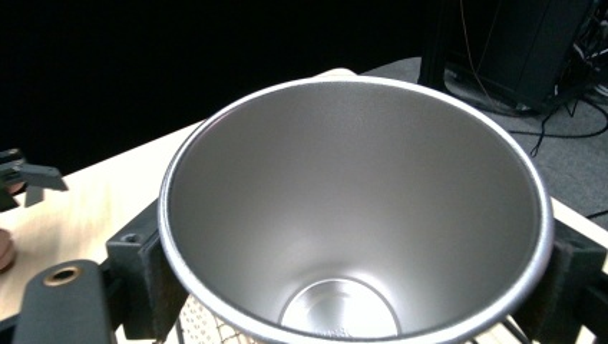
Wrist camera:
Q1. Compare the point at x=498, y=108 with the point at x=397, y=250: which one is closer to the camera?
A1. point at x=397, y=250

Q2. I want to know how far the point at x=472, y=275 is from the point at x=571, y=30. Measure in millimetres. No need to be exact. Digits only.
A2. 1439

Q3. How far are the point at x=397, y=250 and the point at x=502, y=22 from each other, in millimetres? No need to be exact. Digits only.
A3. 1480

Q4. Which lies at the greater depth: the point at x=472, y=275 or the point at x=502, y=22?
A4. point at x=502, y=22

